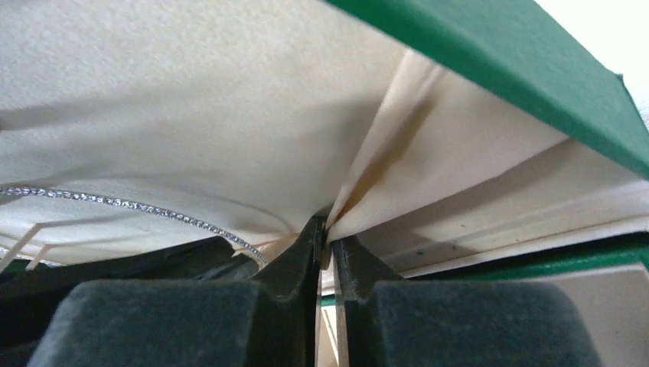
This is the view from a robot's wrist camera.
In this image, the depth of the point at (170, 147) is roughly 10.1 centimeters.
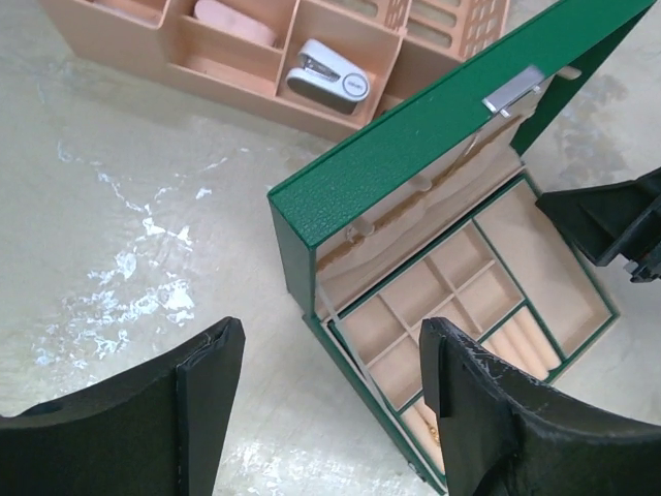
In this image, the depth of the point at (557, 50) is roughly 19.7 centimeters.
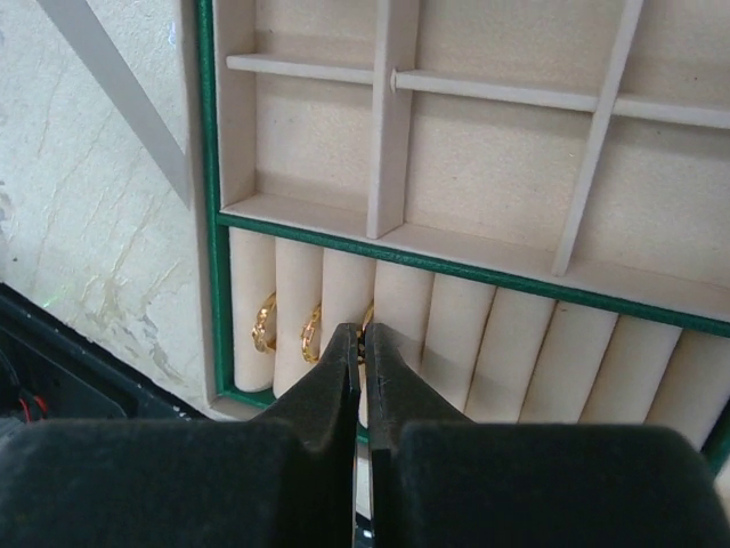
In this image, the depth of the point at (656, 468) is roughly 3.1 centimeters.
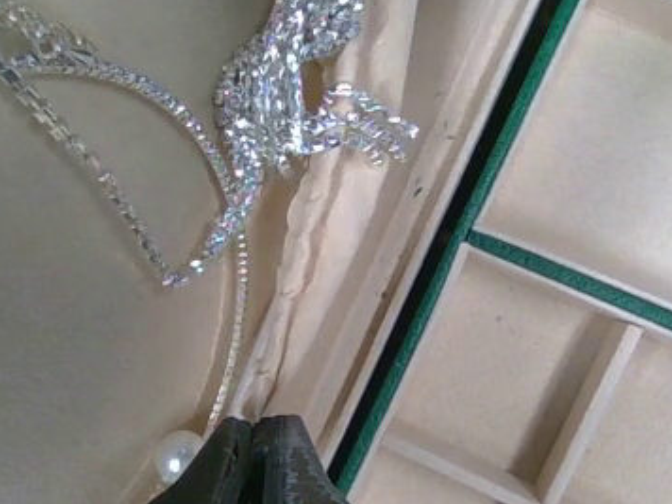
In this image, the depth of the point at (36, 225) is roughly 11.6 centimeters.
